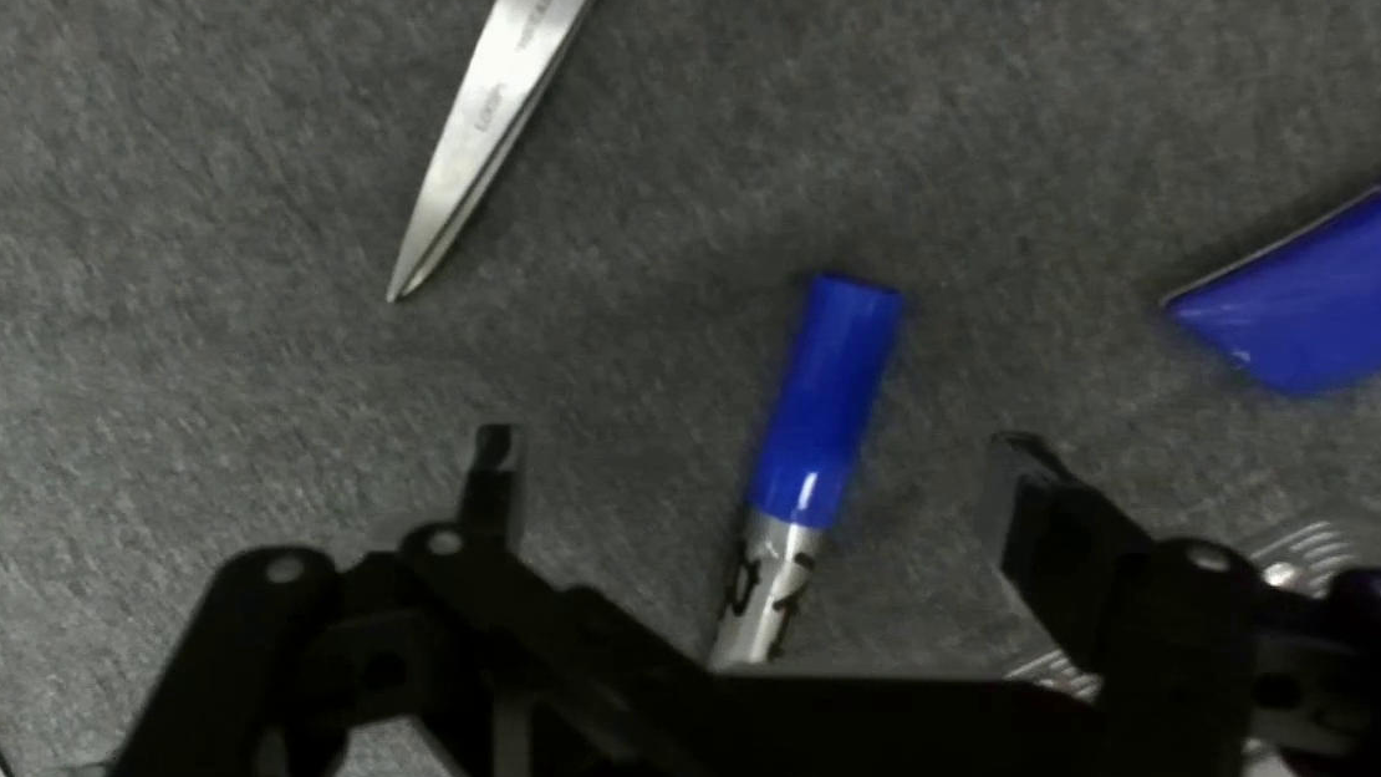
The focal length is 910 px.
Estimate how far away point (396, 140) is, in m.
0.17
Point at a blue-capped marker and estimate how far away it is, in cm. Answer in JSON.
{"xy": [850, 309], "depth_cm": 16.2}
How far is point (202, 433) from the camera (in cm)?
18.4
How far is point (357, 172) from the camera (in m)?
0.17
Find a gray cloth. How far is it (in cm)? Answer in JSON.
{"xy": [1005, 112], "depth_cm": 16.2}
